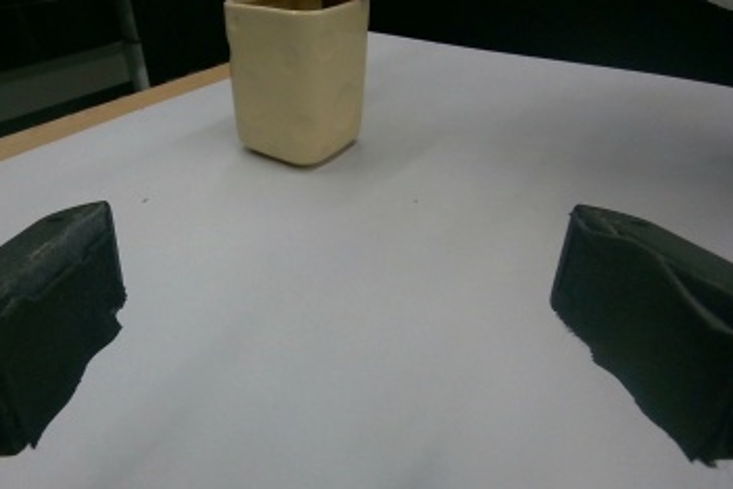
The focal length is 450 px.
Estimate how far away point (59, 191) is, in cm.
31.9
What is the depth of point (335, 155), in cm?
36.1
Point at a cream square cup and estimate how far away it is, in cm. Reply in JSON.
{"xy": [297, 42], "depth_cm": 28.4}
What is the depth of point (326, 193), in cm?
31.5
